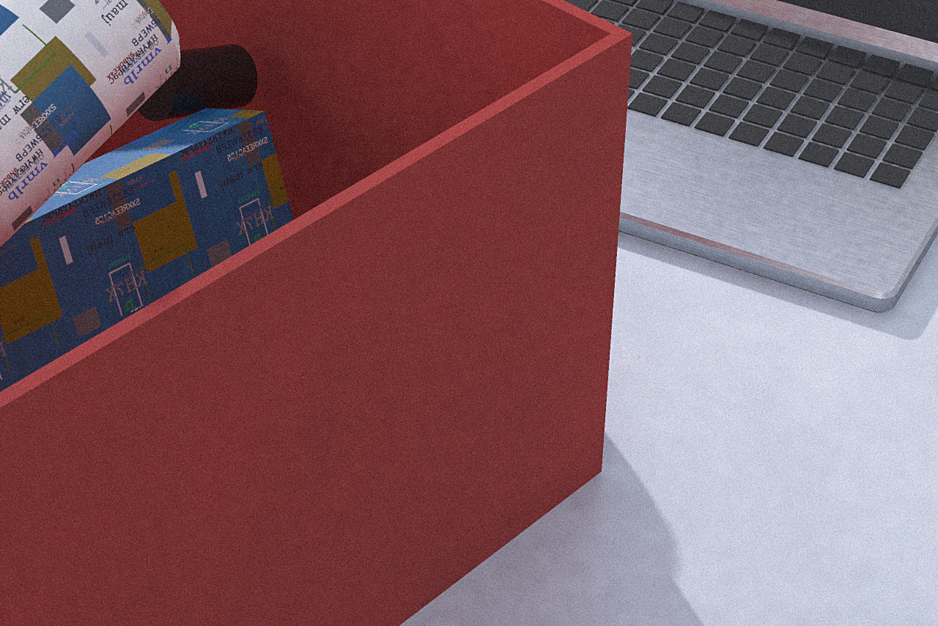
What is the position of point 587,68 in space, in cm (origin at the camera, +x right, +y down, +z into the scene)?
(4.3, -8.8, 78.1)

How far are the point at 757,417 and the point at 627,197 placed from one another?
0.157 m

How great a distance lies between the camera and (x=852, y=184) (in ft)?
3.539

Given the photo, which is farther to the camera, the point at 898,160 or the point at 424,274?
the point at 898,160

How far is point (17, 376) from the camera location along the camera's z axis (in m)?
0.812

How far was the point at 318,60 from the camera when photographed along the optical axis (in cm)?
92.8

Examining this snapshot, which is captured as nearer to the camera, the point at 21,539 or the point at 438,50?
the point at 21,539

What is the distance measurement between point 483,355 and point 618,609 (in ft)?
0.420

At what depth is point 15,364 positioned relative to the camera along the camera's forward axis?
2.662ft

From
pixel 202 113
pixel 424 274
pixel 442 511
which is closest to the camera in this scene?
pixel 424 274

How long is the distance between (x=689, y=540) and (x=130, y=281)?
254 mm

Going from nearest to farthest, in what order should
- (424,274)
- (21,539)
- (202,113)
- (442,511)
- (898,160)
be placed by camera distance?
(21,539) → (424,274) → (442,511) → (202,113) → (898,160)

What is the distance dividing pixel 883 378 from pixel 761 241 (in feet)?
0.326

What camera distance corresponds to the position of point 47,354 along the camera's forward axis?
821 millimetres

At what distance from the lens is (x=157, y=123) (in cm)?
104.3

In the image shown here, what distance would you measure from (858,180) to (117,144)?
1.216ft

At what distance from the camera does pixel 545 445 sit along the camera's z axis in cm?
88.4

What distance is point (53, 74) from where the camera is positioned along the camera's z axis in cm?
73.3

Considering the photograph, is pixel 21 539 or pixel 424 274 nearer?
pixel 21 539

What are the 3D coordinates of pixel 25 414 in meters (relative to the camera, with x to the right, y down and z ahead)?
(-0.131, 0.030, 0.638)

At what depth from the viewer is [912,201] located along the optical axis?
1068 mm

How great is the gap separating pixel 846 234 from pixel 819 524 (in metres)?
0.191

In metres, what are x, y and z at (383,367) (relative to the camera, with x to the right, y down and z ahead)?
(-0.030, 0.019, 0.769)
